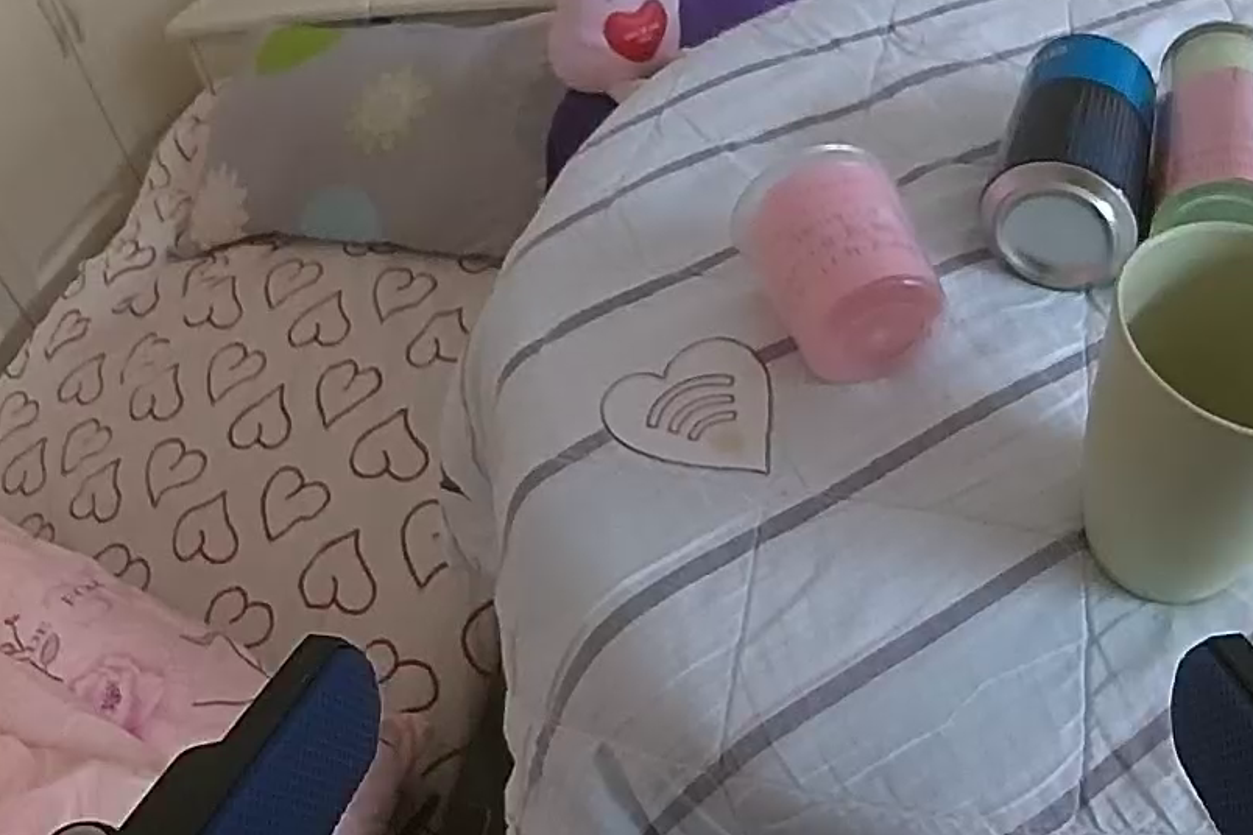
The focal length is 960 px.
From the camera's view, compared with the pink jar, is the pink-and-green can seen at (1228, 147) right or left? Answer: right
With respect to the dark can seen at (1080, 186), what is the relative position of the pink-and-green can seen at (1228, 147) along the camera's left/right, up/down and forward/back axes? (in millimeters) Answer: right by 64 / up by 19 / back by 3
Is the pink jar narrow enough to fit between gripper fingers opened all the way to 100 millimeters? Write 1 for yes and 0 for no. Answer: 1
